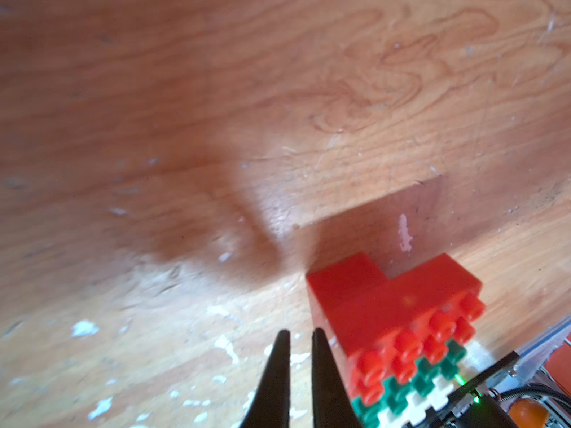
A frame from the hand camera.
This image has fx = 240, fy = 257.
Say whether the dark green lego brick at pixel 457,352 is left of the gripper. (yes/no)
no

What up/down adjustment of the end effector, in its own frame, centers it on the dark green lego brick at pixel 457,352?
21 millimeters down

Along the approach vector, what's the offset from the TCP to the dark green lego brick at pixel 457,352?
10 millimeters

